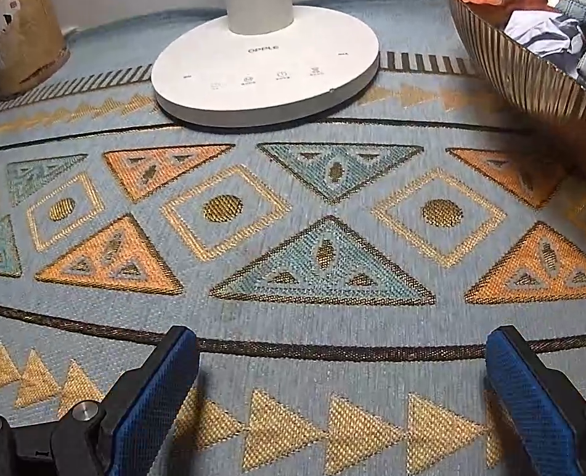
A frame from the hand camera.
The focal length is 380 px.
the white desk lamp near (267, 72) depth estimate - 21.3 cm
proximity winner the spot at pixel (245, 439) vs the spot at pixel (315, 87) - the spot at pixel (245, 439)
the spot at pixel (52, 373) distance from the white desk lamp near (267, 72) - 19.7 cm
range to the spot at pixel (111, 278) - 15.8 cm
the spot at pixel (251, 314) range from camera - 14.3 cm
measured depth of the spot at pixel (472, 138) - 18.9 cm
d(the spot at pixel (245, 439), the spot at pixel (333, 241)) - 8.6 cm
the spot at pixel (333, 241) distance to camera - 15.8 cm
